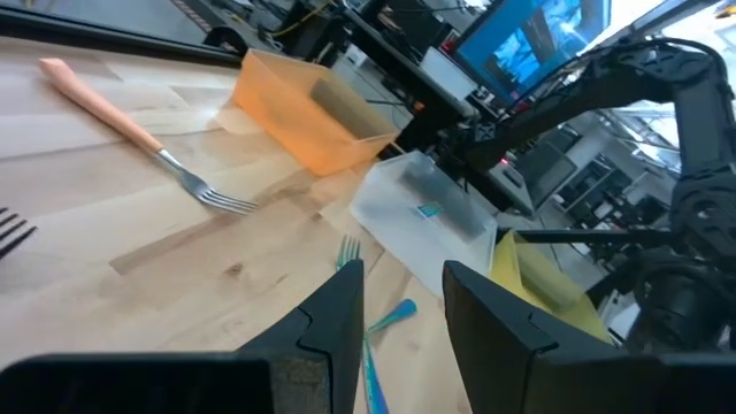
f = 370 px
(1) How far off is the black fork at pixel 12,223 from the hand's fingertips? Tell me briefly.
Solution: I estimate 207 millimetres.
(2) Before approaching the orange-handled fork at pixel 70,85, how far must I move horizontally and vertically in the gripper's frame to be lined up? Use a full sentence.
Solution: Move the gripper 252 millimetres to the left and 48 millimetres up.
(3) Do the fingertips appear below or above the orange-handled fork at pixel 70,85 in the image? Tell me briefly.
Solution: The fingertips appear below the orange-handled fork at pixel 70,85 in the image.
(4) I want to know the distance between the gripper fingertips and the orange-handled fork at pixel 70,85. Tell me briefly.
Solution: roughly 335 millimetres
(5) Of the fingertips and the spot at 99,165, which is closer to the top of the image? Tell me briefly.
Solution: The spot at 99,165 is nearer the top of the image than the fingertips.
